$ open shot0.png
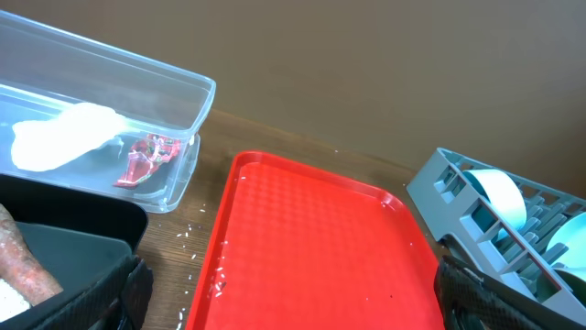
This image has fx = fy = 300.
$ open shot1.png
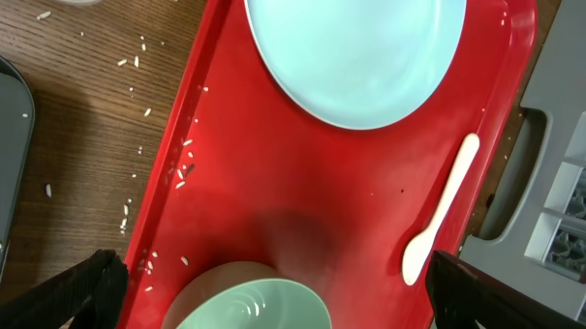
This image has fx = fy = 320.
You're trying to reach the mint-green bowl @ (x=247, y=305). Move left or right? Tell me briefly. Left, I think.
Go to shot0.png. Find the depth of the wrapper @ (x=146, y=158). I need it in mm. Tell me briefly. Estimated at 323 millimeters.
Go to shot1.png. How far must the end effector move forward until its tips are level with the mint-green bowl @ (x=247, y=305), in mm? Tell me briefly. Something like 91 millimeters.
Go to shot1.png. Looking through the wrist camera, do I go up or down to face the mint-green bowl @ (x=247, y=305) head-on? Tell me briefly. Down, in the camera frame.
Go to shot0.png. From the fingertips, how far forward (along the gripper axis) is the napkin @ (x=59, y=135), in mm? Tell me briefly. 208 millimeters from the fingertips.
